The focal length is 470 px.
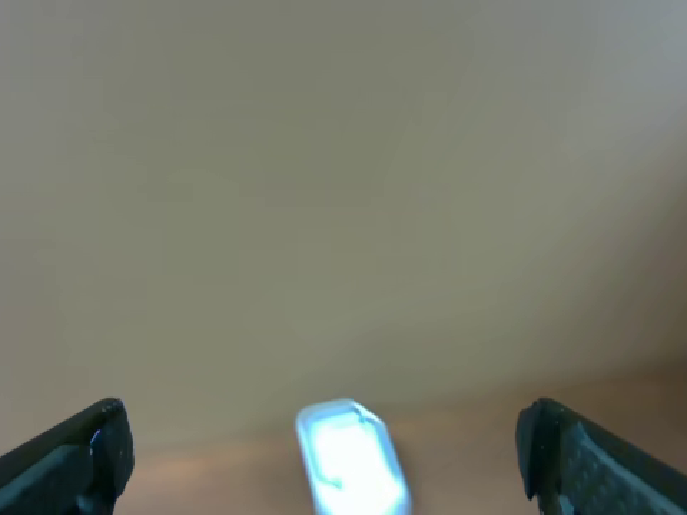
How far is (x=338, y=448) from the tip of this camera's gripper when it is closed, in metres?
0.471

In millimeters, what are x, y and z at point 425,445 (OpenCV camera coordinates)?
(109, 251, 619)

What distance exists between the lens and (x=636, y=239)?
0.646 m

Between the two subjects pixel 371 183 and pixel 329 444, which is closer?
pixel 371 183

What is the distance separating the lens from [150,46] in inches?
13.66

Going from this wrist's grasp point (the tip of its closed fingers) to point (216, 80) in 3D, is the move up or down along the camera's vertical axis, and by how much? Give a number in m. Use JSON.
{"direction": "up", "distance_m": 0.178}

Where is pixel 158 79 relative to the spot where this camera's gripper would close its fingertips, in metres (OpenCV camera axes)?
(-0.143, -0.175, 0.266)

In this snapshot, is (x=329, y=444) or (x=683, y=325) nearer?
(x=329, y=444)

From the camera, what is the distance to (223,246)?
0.461 meters

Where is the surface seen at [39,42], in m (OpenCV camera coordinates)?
(-0.218, -0.154, 0.324)

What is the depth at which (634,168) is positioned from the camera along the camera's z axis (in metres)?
0.569

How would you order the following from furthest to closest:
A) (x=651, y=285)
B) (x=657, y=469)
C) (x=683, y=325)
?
1. (x=683, y=325)
2. (x=651, y=285)
3. (x=657, y=469)

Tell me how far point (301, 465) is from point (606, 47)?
58.0 cm

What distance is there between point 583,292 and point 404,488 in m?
0.374

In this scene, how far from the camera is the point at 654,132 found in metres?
0.547

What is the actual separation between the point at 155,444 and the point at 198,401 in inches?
3.46

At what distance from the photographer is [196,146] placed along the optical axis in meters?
0.400

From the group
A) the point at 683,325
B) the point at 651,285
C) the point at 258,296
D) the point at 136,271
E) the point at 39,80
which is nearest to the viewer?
the point at 39,80

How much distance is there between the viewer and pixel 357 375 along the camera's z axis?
63.4cm

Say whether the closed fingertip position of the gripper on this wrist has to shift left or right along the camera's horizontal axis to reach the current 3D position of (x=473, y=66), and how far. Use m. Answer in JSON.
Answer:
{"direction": "right", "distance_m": 0.124}

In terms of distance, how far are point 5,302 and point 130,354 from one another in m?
0.131

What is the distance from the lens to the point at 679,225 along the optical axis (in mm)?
657

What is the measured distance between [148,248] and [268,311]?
0.494ft

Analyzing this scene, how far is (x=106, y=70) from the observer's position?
1.138 ft

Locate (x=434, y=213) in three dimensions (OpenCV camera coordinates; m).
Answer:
(0.100, -0.048, 0.517)

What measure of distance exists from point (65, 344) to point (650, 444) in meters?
0.754

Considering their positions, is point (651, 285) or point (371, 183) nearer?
point (371, 183)
